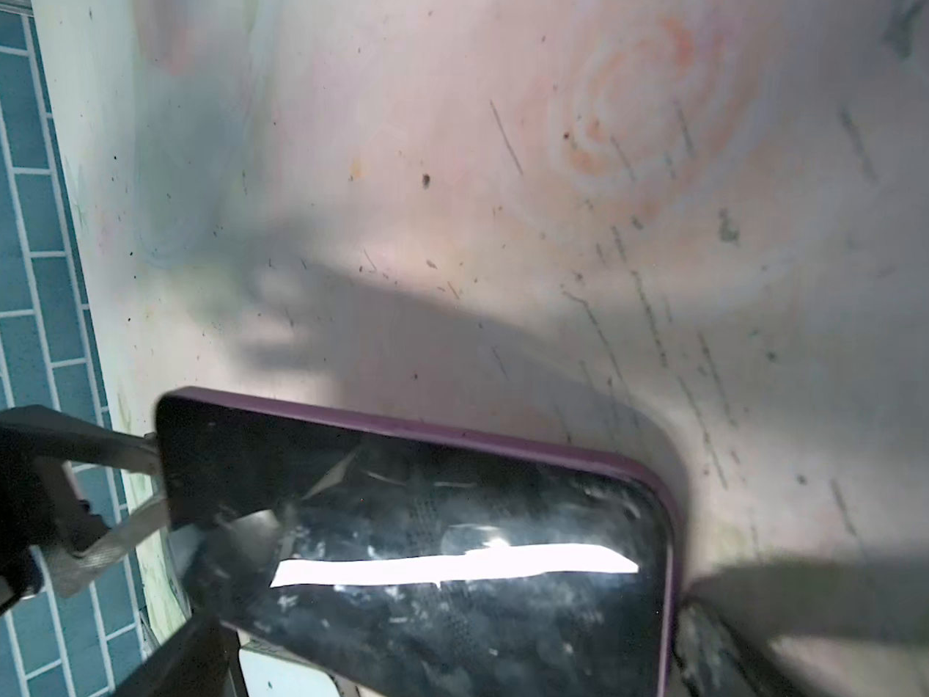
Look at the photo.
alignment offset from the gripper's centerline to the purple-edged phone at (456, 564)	Right: 0.4 centimetres; up: 0.4 centimetres.
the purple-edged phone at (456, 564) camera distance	10.2 centimetres.
